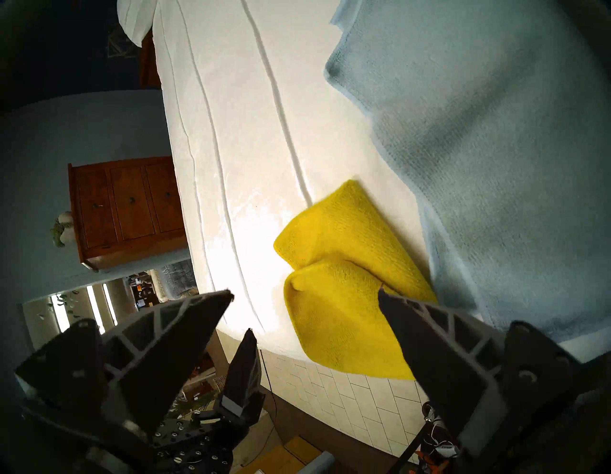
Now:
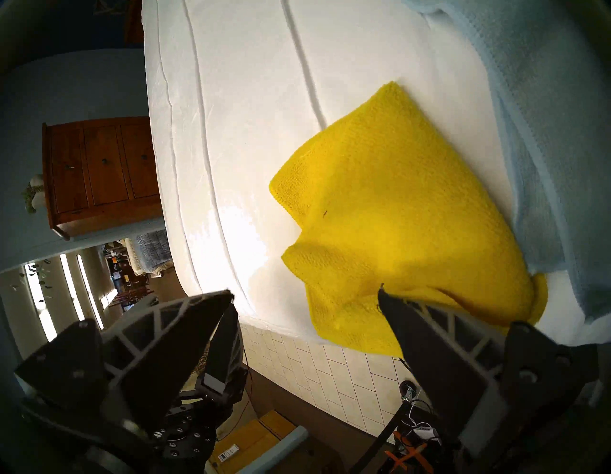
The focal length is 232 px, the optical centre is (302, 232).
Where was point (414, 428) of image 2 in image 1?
[437, 447]
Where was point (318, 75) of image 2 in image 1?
[304, 164]
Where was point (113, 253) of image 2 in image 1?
[137, 281]
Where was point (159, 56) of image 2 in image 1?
[178, 112]
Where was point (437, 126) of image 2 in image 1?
[380, 211]
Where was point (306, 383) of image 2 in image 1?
[330, 407]
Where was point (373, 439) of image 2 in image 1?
[396, 459]
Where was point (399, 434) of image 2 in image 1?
[422, 453]
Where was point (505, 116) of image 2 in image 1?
[422, 208]
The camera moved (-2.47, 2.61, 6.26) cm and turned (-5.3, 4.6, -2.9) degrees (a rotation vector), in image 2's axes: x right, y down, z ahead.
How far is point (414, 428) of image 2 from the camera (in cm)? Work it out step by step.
In image 1: (437, 447)
Lens distortion: too large to triangulate
Estimated depth ~ 97.2 cm
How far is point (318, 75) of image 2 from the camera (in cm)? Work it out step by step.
In image 1: (304, 164)
Lens distortion: too large to triangulate
Estimated depth ~ 16.2 cm
